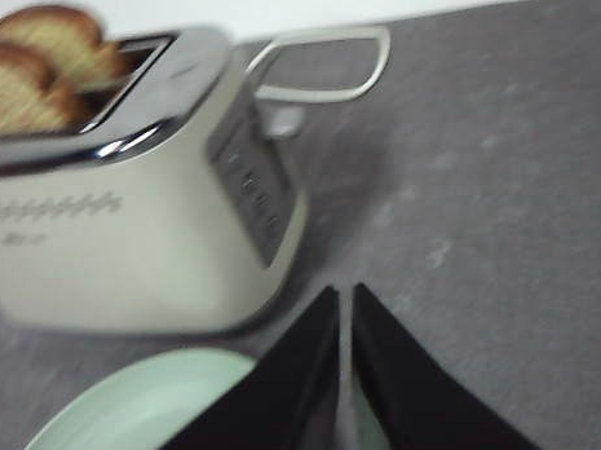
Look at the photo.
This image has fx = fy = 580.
- the plate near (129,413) above/below tool axis (wrist cam): 0.216 meters down.
- the toaster horizontal side vs hand: Left.
- the toaster axial distance ahead of gripper: 0.197 meters.
